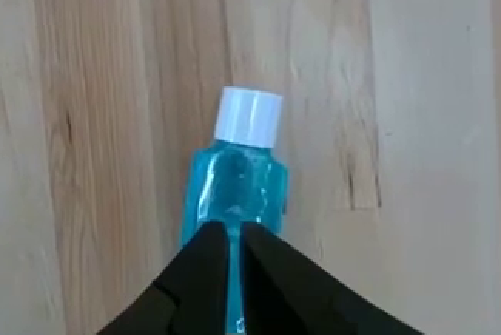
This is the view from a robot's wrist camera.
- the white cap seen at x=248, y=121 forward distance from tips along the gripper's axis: 7.4 centimetres
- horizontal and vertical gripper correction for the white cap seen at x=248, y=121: 1.2 centimetres right, 0.5 centimetres up
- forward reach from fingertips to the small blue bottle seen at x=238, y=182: 6.9 centimetres
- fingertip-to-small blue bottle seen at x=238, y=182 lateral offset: 0.8 centimetres right
